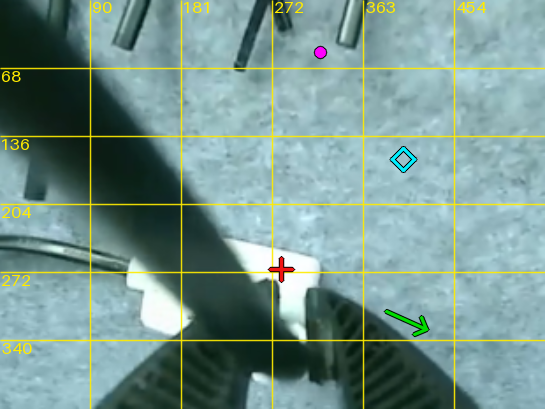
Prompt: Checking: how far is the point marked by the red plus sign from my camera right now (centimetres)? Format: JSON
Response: {"result_cm": 17.2}

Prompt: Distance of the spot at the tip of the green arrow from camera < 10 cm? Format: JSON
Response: {"result": false}

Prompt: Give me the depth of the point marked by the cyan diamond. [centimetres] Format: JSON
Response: {"result_cm": 16.4}

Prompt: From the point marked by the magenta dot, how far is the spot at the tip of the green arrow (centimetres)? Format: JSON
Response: {"result_cm": 9.1}

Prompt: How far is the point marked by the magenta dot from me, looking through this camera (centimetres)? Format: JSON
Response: {"result_cm": 15.8}

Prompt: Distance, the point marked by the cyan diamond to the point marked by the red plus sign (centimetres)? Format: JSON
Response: {"result_cm": 4.8}

